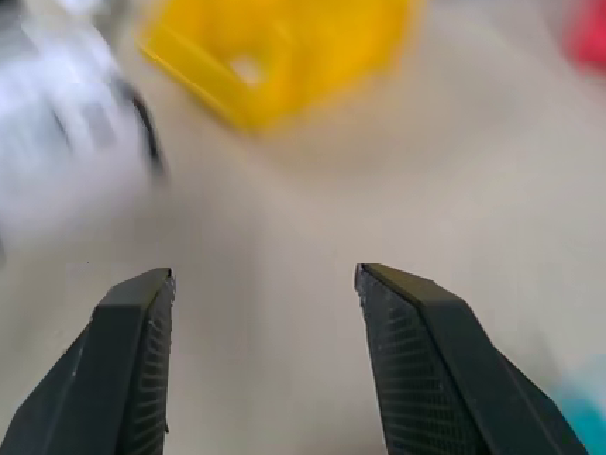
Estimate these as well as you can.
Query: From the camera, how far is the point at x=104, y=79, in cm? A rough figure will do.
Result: 15
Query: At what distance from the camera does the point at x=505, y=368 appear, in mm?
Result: 68
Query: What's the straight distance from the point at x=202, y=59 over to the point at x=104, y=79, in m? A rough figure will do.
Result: 0.22
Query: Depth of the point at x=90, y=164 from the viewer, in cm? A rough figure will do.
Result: 16
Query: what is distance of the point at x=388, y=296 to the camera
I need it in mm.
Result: 87
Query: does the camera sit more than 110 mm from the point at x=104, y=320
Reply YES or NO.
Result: NO.
